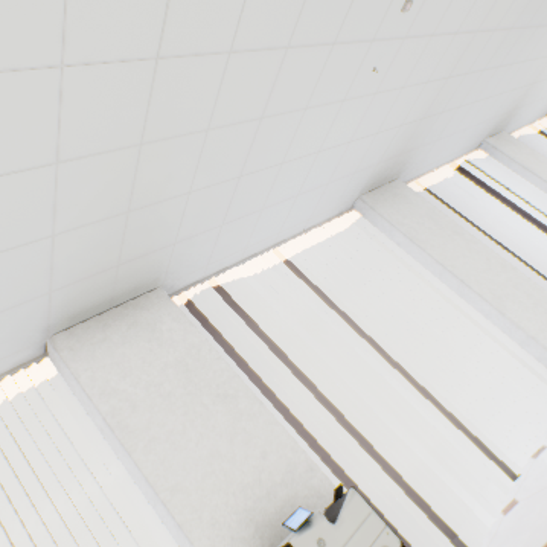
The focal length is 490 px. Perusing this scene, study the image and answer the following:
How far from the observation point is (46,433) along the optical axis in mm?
3776

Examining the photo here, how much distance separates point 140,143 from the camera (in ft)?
8.64

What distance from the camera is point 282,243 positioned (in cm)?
519

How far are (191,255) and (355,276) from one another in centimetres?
305

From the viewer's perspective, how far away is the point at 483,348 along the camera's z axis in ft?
18.6

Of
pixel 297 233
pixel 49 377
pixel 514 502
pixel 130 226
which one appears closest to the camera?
pixel 130 226

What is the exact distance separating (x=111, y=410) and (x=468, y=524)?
3.32 metres

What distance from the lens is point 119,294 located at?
141 inches

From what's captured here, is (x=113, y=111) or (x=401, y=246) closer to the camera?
(x=113, y=111)

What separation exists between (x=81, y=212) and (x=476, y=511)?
14.0 ft

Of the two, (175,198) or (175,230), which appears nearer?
(175,198)

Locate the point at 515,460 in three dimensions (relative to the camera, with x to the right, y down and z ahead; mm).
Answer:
(2265, 1767, 4891)

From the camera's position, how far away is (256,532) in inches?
117

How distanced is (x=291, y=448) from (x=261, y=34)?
2.66 m

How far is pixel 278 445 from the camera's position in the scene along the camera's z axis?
340 centimetres

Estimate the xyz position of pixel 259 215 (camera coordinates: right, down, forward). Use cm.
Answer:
(-14, -53, 438)

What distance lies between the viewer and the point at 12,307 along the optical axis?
280cm

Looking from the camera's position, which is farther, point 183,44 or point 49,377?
point 49,377

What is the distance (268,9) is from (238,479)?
2807 millimetres

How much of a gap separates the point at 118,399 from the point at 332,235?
12.7 ft

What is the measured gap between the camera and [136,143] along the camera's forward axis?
8.55ft

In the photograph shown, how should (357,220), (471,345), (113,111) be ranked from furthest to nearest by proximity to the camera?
(357,220) → (471,345) → (113,111)

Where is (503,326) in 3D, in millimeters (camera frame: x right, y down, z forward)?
(2415, 556, 5434)
